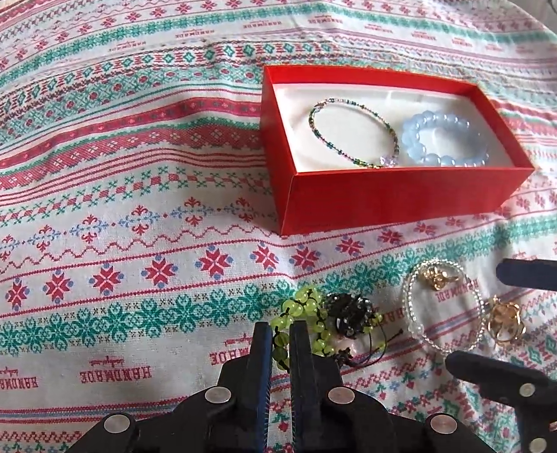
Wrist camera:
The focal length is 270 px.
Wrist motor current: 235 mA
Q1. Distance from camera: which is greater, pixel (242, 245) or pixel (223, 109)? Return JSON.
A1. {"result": "pixel (223, 109)"}

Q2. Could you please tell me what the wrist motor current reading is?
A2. The wrist motor current is 235 mA.

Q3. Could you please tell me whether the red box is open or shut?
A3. Open at the top

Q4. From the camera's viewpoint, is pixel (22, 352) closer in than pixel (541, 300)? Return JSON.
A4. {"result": true}

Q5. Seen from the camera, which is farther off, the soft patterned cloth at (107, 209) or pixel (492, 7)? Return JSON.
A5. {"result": "pixel (492, 7)"}

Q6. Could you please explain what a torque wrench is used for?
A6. A torque wrench is used to tighten nuts and bolts to a chosen torque.

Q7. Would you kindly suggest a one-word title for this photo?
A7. Jewellery

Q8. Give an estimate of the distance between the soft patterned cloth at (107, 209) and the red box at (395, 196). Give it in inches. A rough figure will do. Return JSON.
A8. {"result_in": 7}

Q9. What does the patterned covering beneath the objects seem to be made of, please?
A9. It seems to be made of woven fabric.

